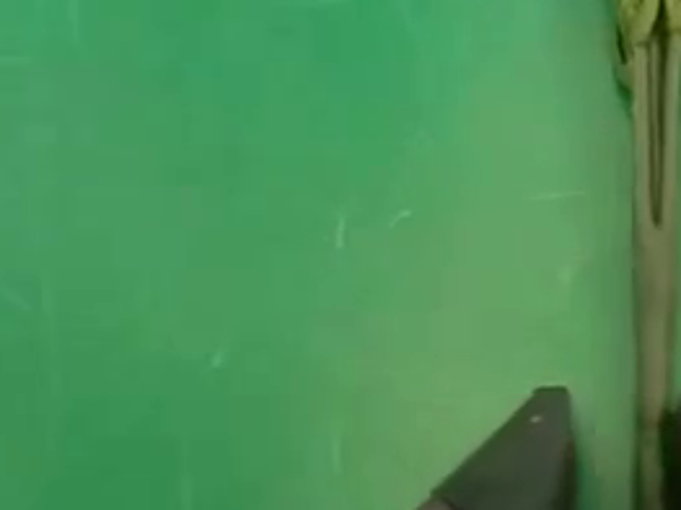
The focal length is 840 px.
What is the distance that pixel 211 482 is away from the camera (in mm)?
112

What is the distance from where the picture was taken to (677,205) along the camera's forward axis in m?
0.105

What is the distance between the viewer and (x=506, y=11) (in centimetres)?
13.3

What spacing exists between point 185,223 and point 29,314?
0.083ft

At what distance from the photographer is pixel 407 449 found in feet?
0.347

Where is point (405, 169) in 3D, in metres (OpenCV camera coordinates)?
(0.010, -0.013, 0.126)

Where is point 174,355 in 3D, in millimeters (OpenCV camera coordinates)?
(-22, 14, 123)

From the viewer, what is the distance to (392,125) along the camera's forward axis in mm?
131

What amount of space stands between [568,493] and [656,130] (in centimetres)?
5.3

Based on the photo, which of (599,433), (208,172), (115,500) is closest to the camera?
(599,433)

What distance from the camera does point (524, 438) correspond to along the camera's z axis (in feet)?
0.284

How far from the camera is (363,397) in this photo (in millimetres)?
111

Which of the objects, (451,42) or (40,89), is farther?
(40,89)

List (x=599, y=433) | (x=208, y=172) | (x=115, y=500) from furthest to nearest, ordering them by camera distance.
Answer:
(x=208, y=172) > (x=115, y=500) > (x=599, y=433)

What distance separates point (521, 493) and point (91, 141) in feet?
0.325

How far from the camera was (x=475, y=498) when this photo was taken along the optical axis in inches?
2.88

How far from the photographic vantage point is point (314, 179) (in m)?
0.130

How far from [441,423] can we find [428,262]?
2.3 cm

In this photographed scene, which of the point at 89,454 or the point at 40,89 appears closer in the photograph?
the point at 89,454

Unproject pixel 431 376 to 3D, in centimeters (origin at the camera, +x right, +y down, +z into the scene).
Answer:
(1.2, 1.6, 10.9)

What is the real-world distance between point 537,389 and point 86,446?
61mm

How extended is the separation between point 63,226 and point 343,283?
4.6cm
